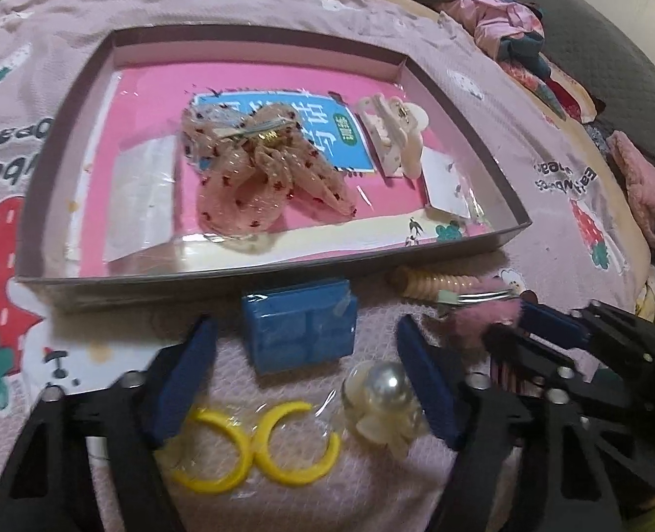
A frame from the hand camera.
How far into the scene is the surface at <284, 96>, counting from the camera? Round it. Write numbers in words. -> Twenty-one centimetres
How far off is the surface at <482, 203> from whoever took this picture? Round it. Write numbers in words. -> Twenty-three centimetres
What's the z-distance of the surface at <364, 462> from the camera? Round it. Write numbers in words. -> Twelve centimetres
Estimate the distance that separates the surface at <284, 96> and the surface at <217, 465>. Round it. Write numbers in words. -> Twenty-four centimetres
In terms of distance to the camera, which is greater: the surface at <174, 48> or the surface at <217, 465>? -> The surface at <174, 48>
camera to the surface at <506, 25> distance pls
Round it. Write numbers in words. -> Fifty-six centimetres
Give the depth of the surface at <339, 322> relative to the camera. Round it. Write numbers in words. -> Twelve centimetres
